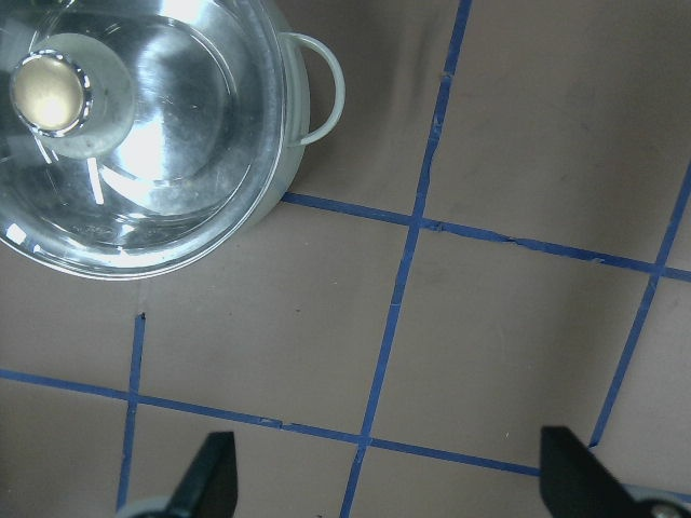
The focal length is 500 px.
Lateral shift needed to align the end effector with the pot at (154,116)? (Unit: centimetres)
16.4 cm left, roughly.
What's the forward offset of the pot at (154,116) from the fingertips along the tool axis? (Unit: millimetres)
251 mm in the pointing direction.
